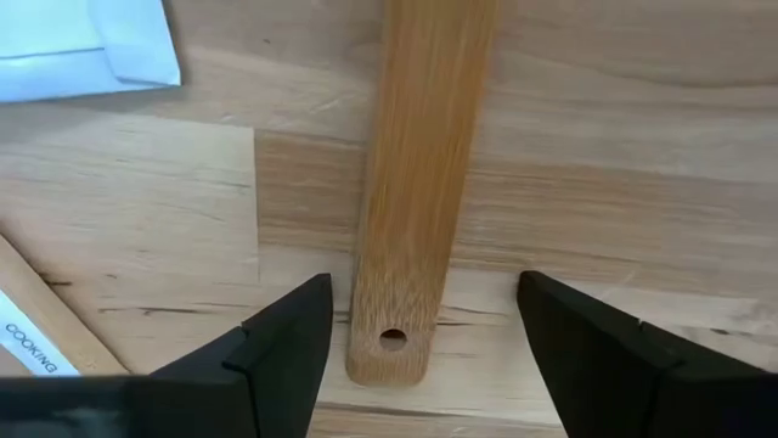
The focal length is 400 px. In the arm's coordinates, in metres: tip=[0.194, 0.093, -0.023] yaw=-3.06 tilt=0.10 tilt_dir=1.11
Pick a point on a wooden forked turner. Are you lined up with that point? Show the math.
Wooden forked turner: pixel (439, 31)
Where the gripper would land: (434, 285)
Gap right in the picture ≈ -0.003 m
Gap up in the picture ≈ 0.063 m
Picture right, in the arm's axes = (cos(yaw), sin(yaw)) = (cos(-3.06), sin(-3.06)) = (-0.997, -0.082)
Picture up, in the arm's axes = (-sin(yaw), cos(yaw)) = (0.082, -0.997)
Move = gap right * picture right + gap up * picture up = -0.003 * (-0.997, -0.082) + 0.063 * (0.082, -0.997) = (0.008, -0.063) m
Target = tip + move = (0.194, 0.093) + (0.008, -0.063) = (0.202, 0.030) m
Distance to move = sqrt(0.008^2 + (-0.063)^2) = 0.064 m
Lined up (within 0.02 m)? 0.064 >= 0.02, so no
